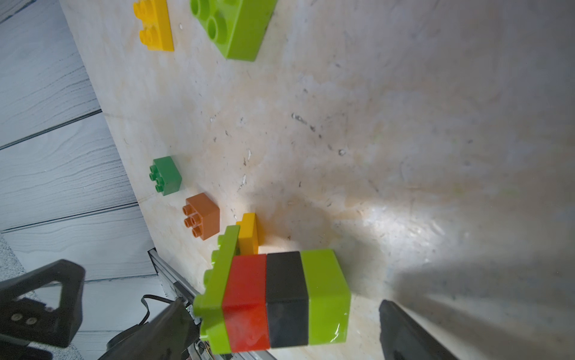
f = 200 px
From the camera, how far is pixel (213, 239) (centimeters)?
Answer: 23.0
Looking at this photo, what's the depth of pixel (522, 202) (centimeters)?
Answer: 5.9
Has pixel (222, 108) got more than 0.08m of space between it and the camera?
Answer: yes
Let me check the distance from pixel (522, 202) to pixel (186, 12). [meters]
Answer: 0.193
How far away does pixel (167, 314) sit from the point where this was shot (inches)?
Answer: 3.2
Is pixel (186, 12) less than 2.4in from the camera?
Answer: no
